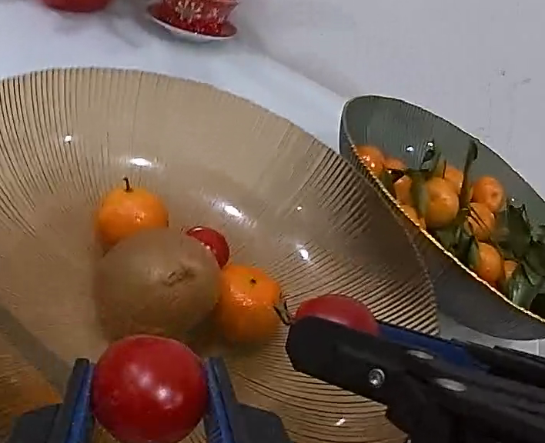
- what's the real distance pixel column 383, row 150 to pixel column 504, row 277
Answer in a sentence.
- Pixel column 504, row 277 lies at a distance from pixel column 383, row 150 of about 16.1 cm.
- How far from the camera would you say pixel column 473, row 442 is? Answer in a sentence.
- Along the camera's viewing axis, pixel column 473, row 442 is 8.3 cm out.
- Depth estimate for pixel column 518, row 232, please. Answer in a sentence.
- Seen from the camera, pixel column 518, row 232 lies at a depth of 38.8 cm.
